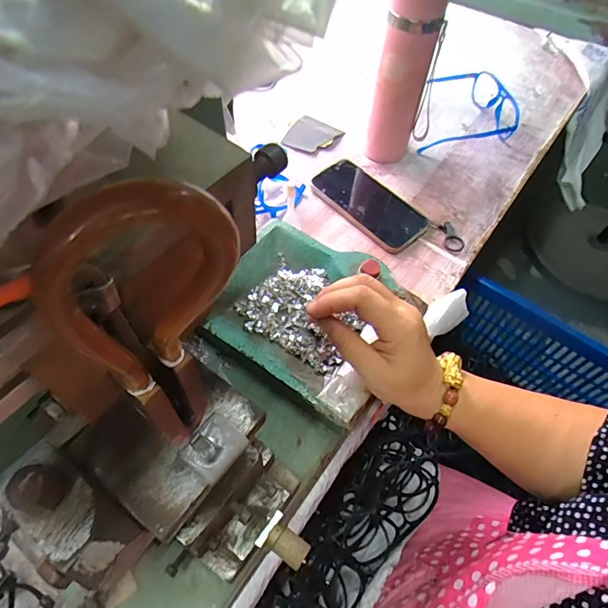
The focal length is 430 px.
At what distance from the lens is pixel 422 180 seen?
0.61m

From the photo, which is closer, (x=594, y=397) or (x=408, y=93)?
(x=408, y=93)

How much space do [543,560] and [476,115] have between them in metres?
0.65

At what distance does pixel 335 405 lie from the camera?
350 mm

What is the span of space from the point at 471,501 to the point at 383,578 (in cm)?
14.3

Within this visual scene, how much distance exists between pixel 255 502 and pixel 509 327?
84.1cm

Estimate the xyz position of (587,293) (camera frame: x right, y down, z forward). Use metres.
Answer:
(0.953, -0.035, 1.437)

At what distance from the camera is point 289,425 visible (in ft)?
1.22

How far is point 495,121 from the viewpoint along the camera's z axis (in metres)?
0.68

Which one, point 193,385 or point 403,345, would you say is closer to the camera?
point 193,385

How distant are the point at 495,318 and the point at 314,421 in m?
0.75

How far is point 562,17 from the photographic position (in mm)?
941

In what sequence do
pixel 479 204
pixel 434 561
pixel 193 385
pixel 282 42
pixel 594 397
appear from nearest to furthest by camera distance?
pixel 193 385
pixel 434 561
pixel 479 204
pixel 594 397
pixel 282 42

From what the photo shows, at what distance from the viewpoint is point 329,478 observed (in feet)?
1.28

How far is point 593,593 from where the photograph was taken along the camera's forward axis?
0.736 ft

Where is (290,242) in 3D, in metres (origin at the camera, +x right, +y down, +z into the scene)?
(-0.014, -0.065, 0.451)

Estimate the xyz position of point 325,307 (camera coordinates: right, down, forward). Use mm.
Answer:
(16, 3, 324)

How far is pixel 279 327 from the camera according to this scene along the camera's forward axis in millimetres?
403

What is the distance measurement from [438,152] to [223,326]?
44.5 centimetres

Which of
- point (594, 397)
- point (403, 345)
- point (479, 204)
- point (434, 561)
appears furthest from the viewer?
point (594, 397)

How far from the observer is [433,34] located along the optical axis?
48.1cm

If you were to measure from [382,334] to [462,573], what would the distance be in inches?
7.23

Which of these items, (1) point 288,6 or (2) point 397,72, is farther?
(1) point 288,6
